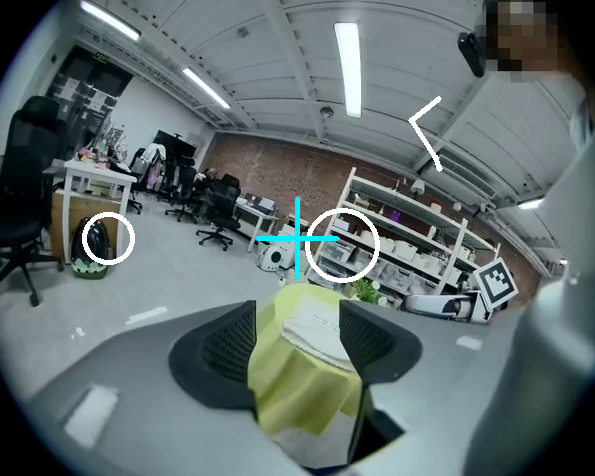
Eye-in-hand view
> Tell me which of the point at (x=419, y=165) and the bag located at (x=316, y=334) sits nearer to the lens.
the bag located at (x=316, y=334)
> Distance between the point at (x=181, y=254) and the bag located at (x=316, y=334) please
1.83 meters
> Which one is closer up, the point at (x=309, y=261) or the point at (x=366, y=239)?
the point at (x=366, y=239)
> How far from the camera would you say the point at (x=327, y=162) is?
2.71 meters
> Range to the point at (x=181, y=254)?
1.49 meters
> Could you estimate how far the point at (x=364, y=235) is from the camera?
2.07 meters
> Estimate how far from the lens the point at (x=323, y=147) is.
2.67 meters
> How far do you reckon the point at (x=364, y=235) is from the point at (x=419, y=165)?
1.67 meters
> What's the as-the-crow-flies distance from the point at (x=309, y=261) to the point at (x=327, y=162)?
2.01 meters
